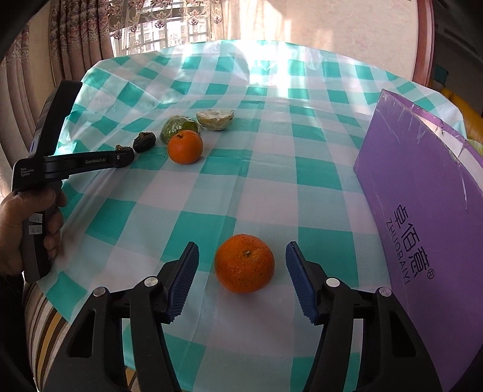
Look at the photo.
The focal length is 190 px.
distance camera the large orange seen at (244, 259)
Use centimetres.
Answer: Approximately 10.9 centimetres.
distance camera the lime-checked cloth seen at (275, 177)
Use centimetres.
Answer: Approximately 20.6 centimetres.
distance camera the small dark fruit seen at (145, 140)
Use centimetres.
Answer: Approximately 24.5 centimetres.
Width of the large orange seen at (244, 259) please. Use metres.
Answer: Maybe 0.039 metres.
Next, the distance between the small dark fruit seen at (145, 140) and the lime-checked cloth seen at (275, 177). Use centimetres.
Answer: The distance is about 20.0 centimetres.
